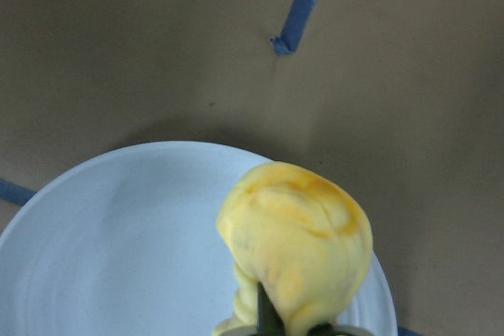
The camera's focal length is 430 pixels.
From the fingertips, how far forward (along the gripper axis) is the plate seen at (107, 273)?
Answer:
Approximately 6.3 cm.
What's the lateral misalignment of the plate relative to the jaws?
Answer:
Left by 8.9 cm.
